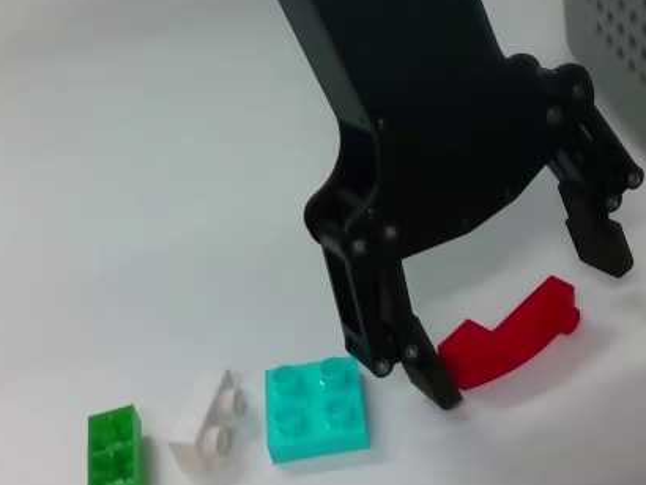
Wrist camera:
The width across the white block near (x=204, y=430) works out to 0.7 in.
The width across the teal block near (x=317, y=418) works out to 1.2 in.
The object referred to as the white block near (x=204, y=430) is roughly 1.4 in long.
